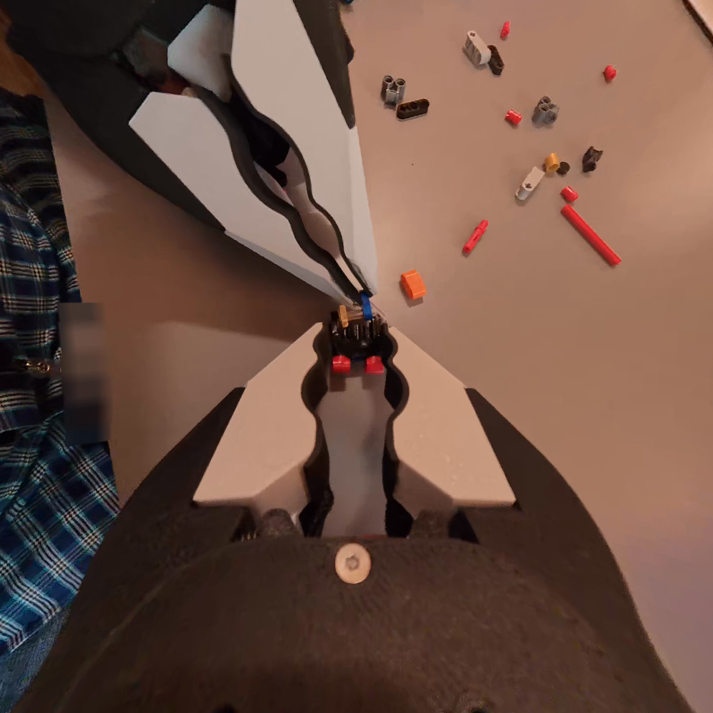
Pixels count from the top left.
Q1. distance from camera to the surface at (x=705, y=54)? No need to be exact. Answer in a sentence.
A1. Along the camera's viewing axis, the surface at (x=705, y=54) is 25 centimetres out.

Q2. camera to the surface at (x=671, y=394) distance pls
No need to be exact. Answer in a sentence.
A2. The camera sees the surface at (x=671, y=394) at a depth of 17 centimetres.

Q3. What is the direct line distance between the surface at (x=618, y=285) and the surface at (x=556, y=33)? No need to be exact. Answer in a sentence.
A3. The 3D distance between the surface at (x=618, y=285) and the surface at (x=556, y=33) comes to 22 centimetres.

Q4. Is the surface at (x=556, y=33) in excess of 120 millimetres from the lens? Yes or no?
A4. yes

